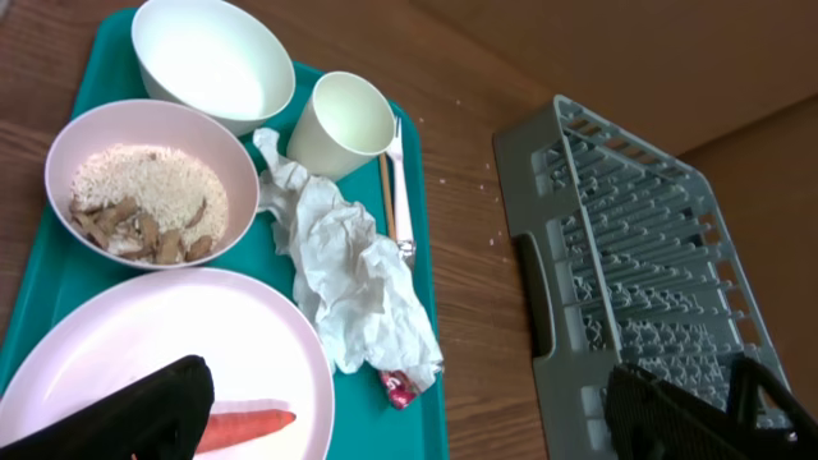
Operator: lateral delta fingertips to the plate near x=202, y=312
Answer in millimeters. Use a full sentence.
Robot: Measured left/right from the fingertips, the plate near x=202, y=312 sits 145 mm left.
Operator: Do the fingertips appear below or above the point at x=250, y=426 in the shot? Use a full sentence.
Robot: In the shot, the fingertips are above the point at x=250, y=426.
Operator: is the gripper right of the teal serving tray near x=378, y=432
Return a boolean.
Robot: true
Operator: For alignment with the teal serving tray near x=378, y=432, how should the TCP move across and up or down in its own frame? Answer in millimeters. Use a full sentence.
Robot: To center the teal serving tray near x=378, y=432 on the tool axis, the gripper moves 26 mm left and 228 mm down.
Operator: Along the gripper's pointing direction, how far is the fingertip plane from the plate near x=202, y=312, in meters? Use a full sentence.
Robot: For the fingertips to be even with the plate near x=202, y=312, the arm must advance 0.164 m.
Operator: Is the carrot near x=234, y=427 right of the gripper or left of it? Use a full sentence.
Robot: In the photo, the carrot near x=234, y=427 is found to the left of the gripper.
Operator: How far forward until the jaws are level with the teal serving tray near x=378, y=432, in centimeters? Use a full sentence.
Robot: Ignoring sideways offset, the teal serving tray near x=378, y=432 is ahead of the fingertips along the tool axis by 16.4 cm.
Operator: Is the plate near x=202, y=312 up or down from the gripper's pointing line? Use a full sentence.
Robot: In gripper coordinates, the vertical direction toward the plate near x=202, y=312 is down.
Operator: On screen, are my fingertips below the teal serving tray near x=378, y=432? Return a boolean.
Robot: False.
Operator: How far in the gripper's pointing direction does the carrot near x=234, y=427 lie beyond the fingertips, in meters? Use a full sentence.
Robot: The forward distance from the fingertips along the gripper's pointing direction to the carrot near x=234, y=427 is 0.110 m.
